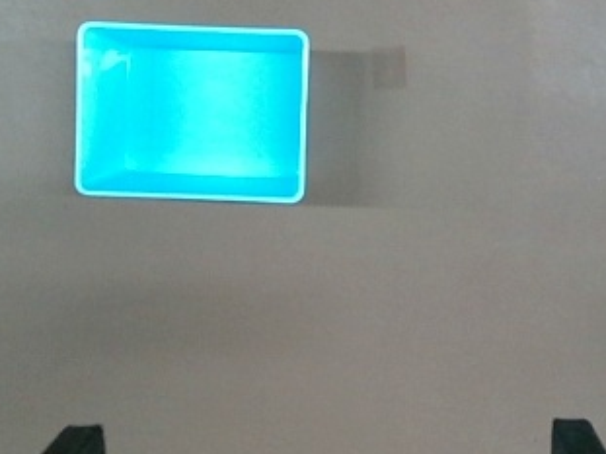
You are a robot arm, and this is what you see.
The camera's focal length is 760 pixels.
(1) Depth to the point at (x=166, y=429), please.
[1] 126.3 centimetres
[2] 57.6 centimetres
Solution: [2] 57.6 centimetres
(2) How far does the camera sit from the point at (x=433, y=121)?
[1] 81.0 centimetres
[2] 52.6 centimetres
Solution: [2] 52.6 centimetres
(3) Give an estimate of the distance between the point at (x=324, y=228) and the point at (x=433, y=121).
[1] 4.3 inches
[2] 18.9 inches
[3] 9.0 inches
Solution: [1] 4.3 inches
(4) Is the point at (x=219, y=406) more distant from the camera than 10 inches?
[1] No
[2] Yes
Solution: [2] Yes
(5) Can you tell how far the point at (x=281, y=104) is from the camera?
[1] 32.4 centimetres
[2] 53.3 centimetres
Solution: [2] 53.3 centimetres
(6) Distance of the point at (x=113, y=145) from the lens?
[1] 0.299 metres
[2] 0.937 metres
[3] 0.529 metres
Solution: [3] 0.529 metres
